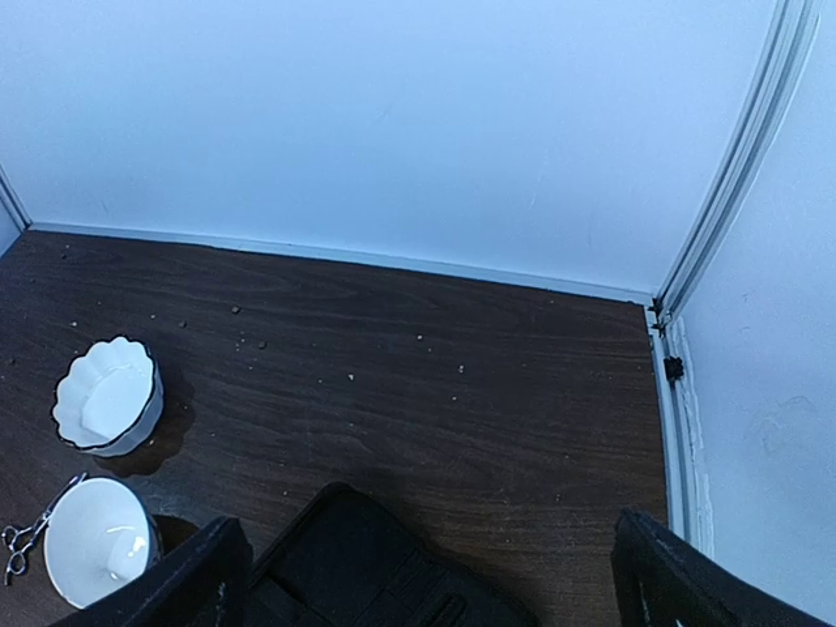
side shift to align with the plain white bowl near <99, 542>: 11.7 inches to the left
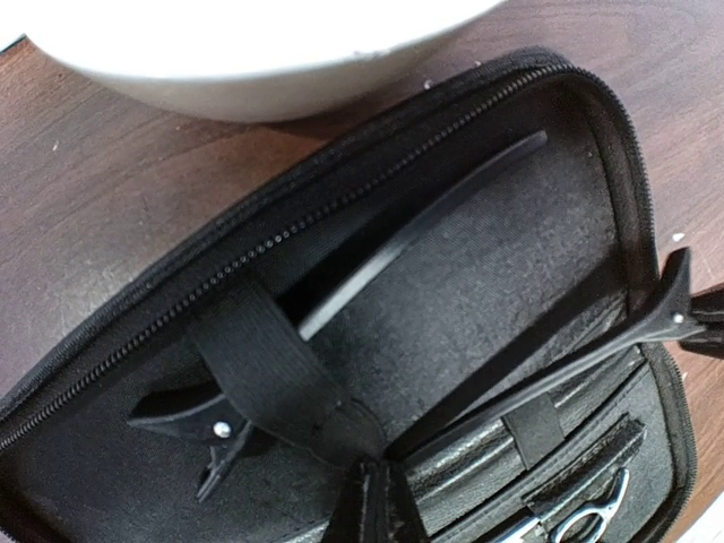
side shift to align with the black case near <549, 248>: 2.2 inches to the right
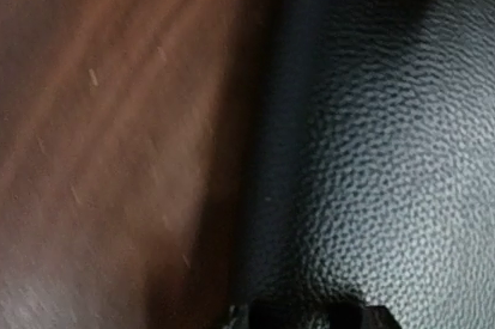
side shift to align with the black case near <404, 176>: 1.2 inches to the right
